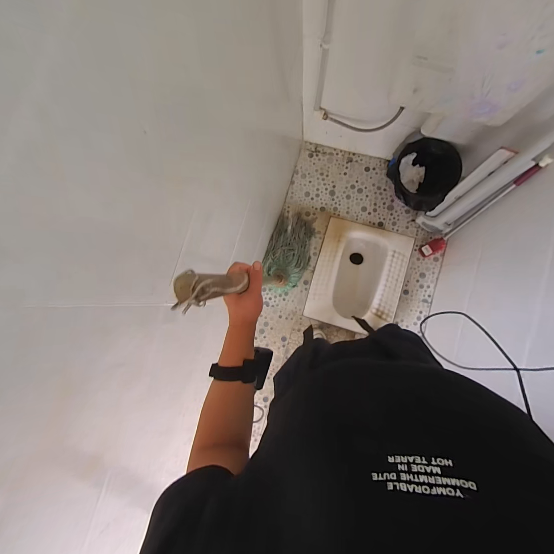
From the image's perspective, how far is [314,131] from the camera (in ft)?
4.02

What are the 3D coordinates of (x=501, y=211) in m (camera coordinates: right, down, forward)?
(0.786, -0.231, 0.921)

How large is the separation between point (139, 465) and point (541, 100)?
54.90 inches

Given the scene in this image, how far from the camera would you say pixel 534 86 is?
26.50 inches

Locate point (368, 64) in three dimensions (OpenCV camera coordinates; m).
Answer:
(0.292, -0.681, 0.847)

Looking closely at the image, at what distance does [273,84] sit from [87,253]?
0.95 metres

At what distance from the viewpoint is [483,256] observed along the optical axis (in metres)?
0.95

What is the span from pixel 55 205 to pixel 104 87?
0.534ft

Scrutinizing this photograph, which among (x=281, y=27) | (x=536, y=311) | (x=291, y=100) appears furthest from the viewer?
(x=291, y=100)

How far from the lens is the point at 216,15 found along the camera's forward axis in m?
0.65

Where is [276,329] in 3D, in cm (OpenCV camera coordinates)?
(-0.4, 24.9, 125.1)

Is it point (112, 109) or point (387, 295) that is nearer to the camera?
point (112, 109)

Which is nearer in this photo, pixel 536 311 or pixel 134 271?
pixel 134 271

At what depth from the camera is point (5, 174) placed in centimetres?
20.4

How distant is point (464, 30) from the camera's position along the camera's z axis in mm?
609

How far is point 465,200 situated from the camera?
3.283 feet

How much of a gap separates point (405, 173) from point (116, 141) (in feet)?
3.87

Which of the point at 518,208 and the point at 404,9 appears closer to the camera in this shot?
the point at 404,9

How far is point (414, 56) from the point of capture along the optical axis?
2.321 feet

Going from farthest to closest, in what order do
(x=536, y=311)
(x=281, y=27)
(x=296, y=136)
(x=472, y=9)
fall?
1. (x=296, y=136)
2. (x=281, y=27)
3. (x=536, y=311)
4. (x=472, y=9)

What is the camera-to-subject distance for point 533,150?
2.431 feet

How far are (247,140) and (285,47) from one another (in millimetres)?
307

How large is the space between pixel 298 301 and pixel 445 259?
689 millimetres
